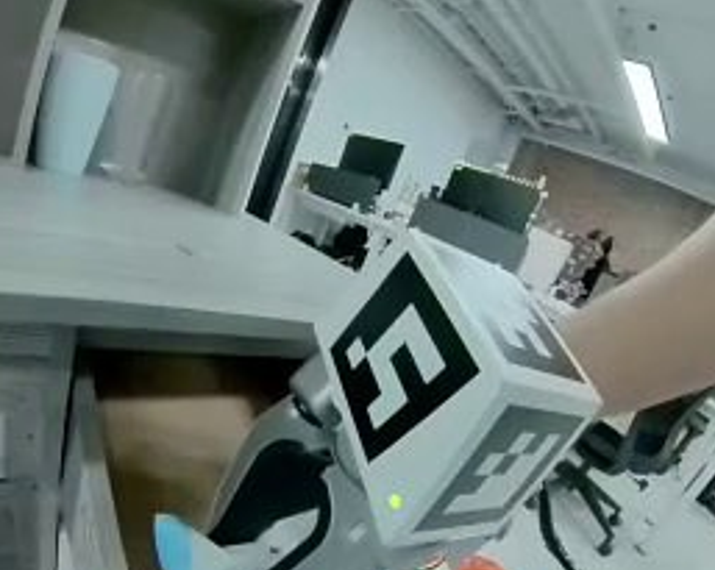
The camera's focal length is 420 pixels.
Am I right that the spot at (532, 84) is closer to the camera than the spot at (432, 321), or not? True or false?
false
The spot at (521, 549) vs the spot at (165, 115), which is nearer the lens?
the spot at (165, 115)
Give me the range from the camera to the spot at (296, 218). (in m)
3.85 meters
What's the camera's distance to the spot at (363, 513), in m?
0.16 meters
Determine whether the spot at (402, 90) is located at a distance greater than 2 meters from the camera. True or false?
true
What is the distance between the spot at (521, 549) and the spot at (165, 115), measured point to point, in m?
1.64 meters
